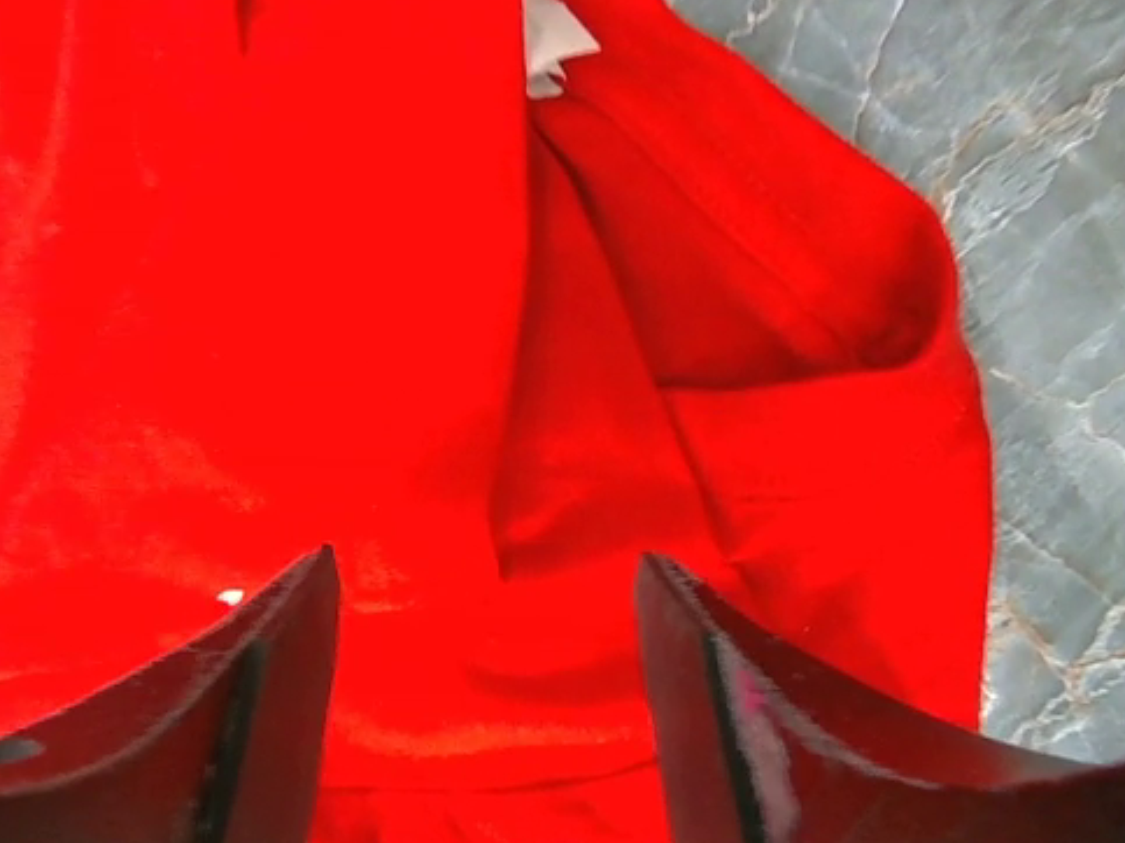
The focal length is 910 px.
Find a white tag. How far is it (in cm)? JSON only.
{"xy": [557, 38], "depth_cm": 15.4}
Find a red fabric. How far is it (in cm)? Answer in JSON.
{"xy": [143, 313], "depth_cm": 17.4}
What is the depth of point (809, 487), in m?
0.165
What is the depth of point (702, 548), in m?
0.170
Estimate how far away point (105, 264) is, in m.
0.179
